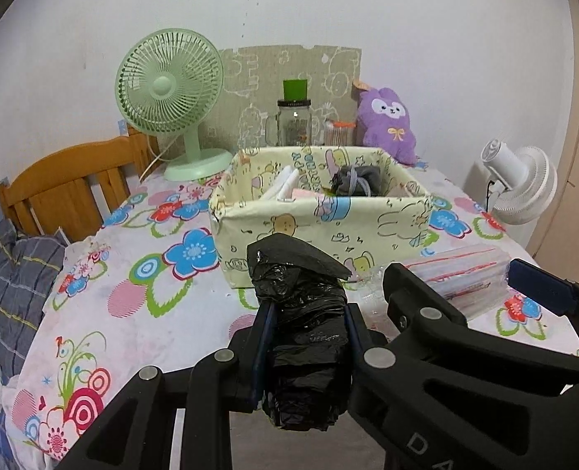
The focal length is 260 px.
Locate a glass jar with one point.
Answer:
(294, 123)

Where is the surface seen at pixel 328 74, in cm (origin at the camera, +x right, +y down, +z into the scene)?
(9.2, -41.4, 55.6)

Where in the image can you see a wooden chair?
(68, 185)

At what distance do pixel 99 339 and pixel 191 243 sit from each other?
175 mm

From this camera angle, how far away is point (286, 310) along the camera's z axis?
0.366 feet

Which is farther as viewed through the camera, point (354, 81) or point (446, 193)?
point (354, 81)

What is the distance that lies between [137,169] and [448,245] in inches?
29.28

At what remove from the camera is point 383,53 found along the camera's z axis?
0.518m

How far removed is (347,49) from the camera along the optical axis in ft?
1.691

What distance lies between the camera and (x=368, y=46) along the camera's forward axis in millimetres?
507

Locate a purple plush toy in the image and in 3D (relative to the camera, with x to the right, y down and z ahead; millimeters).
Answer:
(387, 118), at (224, -274, 520)

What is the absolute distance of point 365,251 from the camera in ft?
0.735

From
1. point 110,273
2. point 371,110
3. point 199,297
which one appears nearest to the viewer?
point 199,297

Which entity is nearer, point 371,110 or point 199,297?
point 199,297

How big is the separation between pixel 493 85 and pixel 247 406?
3.286ft

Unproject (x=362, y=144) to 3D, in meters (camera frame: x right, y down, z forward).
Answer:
(0.181, -0.231, 0.597)

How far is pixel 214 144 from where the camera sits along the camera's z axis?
644mm

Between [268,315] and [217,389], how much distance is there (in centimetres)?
4.6

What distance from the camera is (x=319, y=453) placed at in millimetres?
123

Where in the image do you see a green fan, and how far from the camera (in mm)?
(167, 89), 355 mm

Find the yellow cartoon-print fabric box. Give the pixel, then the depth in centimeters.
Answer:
[325,226], 20.7 centimeters

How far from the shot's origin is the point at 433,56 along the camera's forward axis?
0.508 meters
